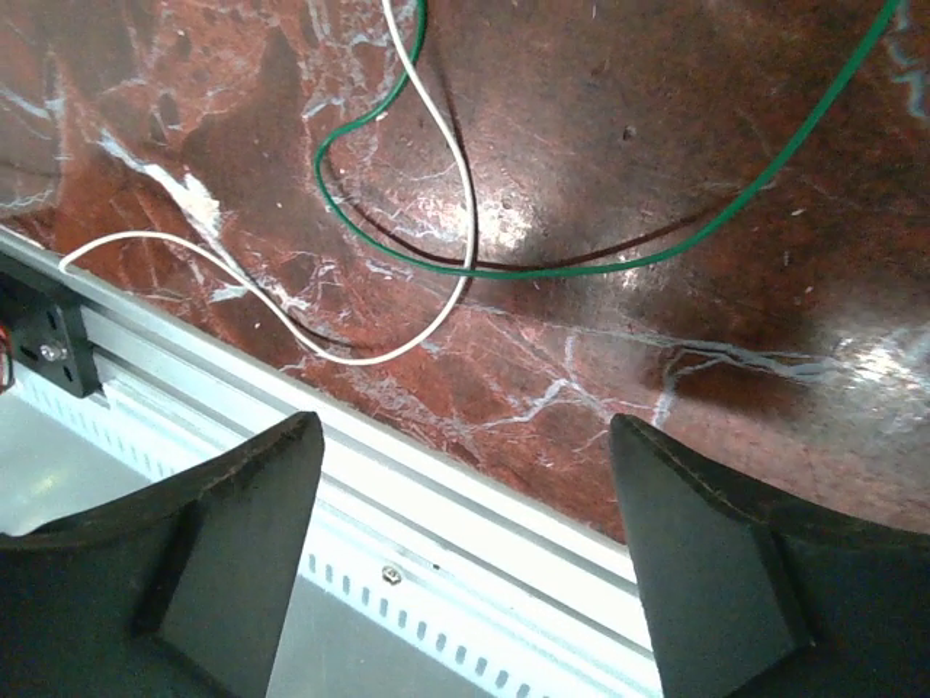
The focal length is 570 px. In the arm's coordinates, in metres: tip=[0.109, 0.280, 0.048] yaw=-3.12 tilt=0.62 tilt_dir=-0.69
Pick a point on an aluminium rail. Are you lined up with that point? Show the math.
Aluminium rail: at (436, 509)
Going straight down, the gripper lands at: (510, 358)
Offset right in the image ≈ -0.031 m
Offset up in the image ≈ -0.078 m
Image right, in the arm's axes = (cos(yaw), sin(yaw)) = (cos(-3.12), sin(-3.12)) = (-1.000, -0.022)
Image up, in the arm's axes = (-sin(yaw), cos(yaw)) = (0.022, -1.000)
Move = offset right × image right + offset up × image up = -0.031 × (-1.000, -0.022) + (-0.078) × (0.022, -1.000) = (0.029, 0.079) m
Goal = tip + move = (0.109, 0.280) + (0.029, 0.079) = (0.138, 0.359) m
Distance to move = √(0.029² + 0.079²) = 0.084 m
Lined up (within 0.02 m)? 0.084 ≥ 0.02, so no
